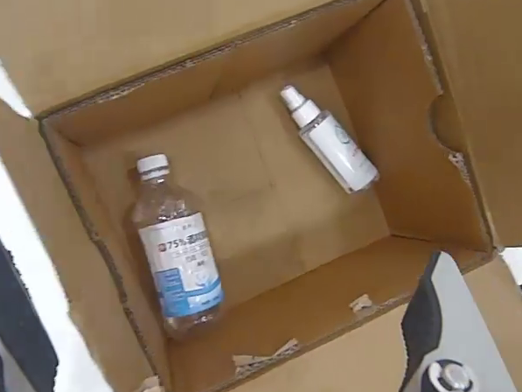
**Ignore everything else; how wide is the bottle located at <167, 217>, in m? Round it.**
0.06 m.

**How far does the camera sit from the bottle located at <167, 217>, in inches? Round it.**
15 in.

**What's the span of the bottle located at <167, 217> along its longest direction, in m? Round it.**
0.17 m.

